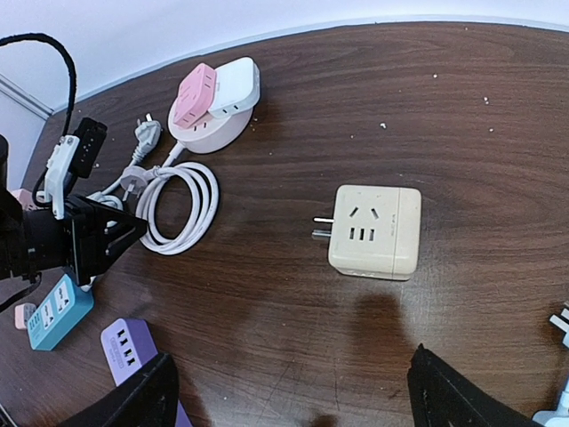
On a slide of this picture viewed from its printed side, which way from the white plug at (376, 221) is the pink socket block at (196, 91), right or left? left
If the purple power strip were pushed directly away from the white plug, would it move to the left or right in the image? left
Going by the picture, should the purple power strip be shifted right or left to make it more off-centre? left
